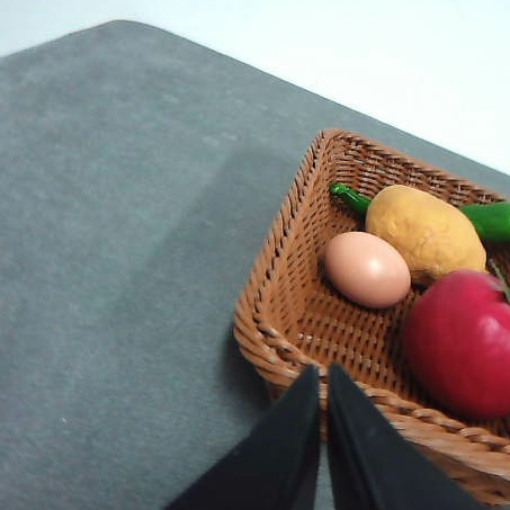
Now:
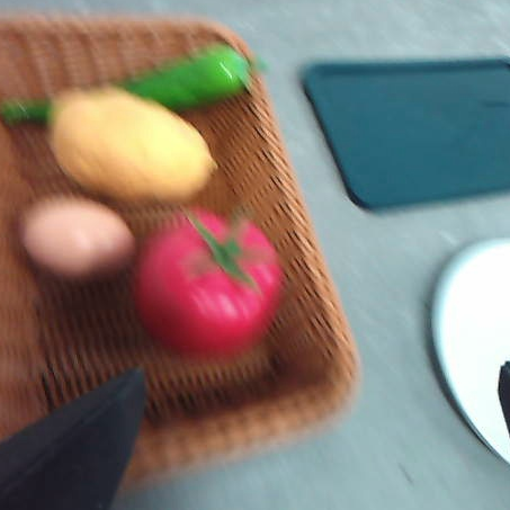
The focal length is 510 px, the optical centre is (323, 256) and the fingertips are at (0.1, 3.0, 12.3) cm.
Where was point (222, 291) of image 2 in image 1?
out of view
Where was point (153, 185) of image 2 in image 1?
[440, 256]
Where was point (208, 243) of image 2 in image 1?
[503, 289]
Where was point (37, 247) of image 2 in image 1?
[332, 258]
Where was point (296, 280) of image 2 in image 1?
out of view
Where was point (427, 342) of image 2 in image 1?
out of view
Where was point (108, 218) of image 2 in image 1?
[399, 259]
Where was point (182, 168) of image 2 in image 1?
[470, 254]
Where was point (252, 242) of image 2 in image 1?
out of view
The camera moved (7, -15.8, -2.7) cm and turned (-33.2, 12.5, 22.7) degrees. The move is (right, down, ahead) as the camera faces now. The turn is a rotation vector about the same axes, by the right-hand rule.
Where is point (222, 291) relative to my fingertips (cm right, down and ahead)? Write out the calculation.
Match in image 1: out of view, so can't triangulate
Depth ≈ 26.6 cm
Right of the camera = (x − centre x) × depth ÷ focal length = (222 − 323) × 26.6 ÷ 510 = -5.3 cm
Down from the camera = (y − centre y) × depth ÷ focal length = (291 − 256) × 26.6 ÷ 510 = 1.8 cm
Offset = (right, down, depth) − fingertips = (-5.3, 1.8, 26.6) − (0.1, 3.0, 12.3) = (-5.4, -1.2, 14.3) cm
If I closed now, would that point be between the fingertips? no
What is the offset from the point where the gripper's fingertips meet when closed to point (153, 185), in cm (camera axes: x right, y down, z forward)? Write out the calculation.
Match in image 1: (440, 256)
Lens distortion: small
Without the rotation = (440, 256) rotated by (33.2, -12.5, -22.7) degrees = (261, -100)
Shift in y = -100 − 185 = -285 px
Pixels from centre = -100 − 256 = -356 px
Depth = (focal length × move down − pixels from centre × move ahead) ÷ shift = (510 × (-15.8) − (-356) × (-2.7)) ÷ (-285) = (-8058 − 961.2) ÷ (-285) = -9019.2 ÷ (-285) = 31.6 cm
Right of the camera = (x − centre x) × depth ÷ focal length = (153 − 323) × 31.6 ÷ 510 = -10.5 cm
Down from the camera = (y − centre y) × depth ÷ focal length = (185 − 256) × 31.6 ÷ 510 = -4.4 cm
Offset = (right, down, depth) − fingertips = (-10.5, -4.4, 31.6) − (0.1, 3.0, 12.3) = (-10.6, -7.4, 19.3) cm
If I closed now, would that point be between the fingertips? no
